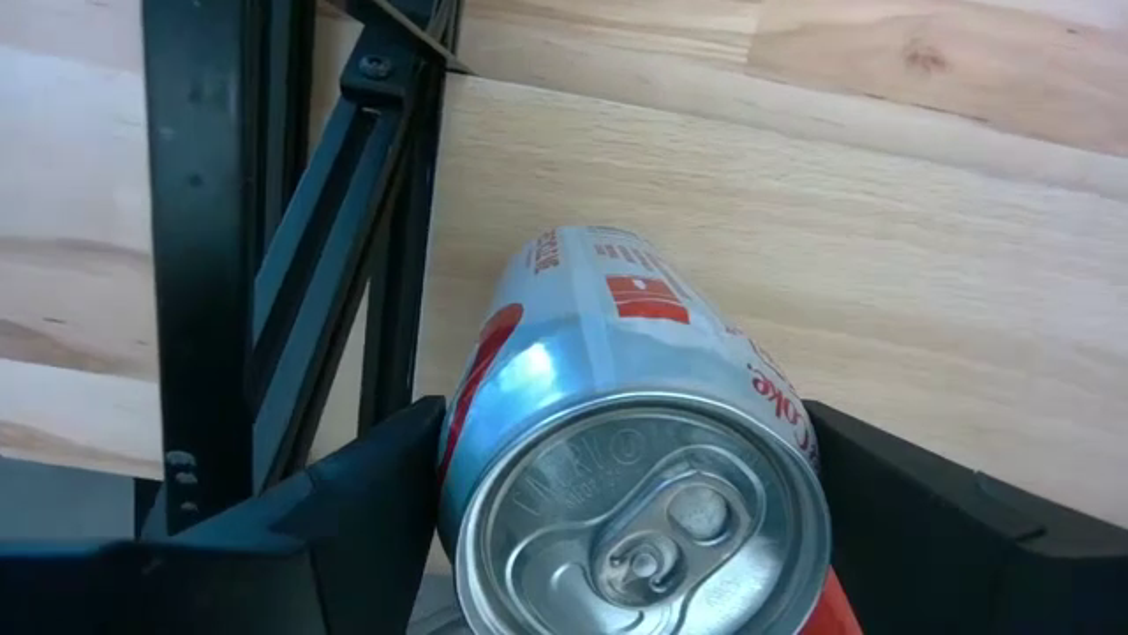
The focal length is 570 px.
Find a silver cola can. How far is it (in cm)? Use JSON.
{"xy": [637, 522], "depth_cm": 7.8}
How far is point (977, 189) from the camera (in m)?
0.195
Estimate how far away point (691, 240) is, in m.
0.199
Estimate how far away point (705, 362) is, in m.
0.079
